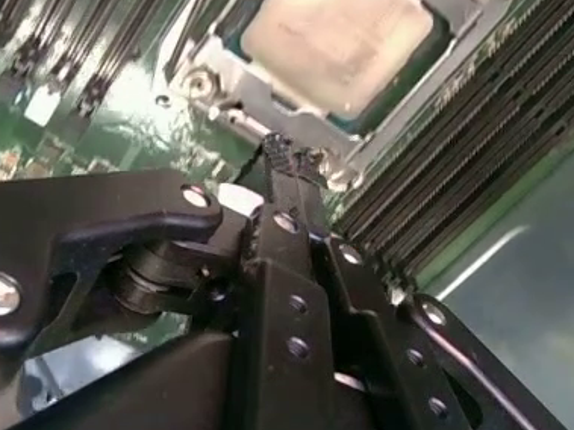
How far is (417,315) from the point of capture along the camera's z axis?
118mm

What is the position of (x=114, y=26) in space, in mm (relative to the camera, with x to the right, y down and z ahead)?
(-49, -54, 167)

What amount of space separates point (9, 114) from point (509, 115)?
156mm

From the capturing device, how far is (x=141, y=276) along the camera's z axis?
10.5 cm

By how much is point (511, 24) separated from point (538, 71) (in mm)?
17

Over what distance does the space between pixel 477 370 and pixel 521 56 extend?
0.110m

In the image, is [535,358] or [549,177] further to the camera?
[549,177]

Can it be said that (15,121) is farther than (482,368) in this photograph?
Yes

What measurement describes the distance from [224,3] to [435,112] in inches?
2.88

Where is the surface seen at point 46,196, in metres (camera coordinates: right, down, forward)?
(-0.036, -0.003, 0.088)

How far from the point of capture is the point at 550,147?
199 mm

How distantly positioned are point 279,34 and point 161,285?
0.089 metres

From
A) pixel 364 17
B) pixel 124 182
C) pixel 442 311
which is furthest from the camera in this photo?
pixel 364 17

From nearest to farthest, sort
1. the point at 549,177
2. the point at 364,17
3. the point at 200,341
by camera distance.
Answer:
1. the point at 200,341
2. the point at 364,17
3. the point at 549,177

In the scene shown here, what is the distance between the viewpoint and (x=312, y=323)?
0.298 feet

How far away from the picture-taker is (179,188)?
113 millimetres

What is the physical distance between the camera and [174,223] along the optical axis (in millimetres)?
103

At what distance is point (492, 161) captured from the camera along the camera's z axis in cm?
20.2

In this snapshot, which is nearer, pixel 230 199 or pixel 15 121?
pixel 230 199

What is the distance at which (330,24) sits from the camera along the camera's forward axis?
0.167 m

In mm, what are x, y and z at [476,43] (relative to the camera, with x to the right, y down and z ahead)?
(55, -50, 181)

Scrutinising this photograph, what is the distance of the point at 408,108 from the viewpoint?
0.613ft

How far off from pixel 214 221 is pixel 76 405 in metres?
0.051
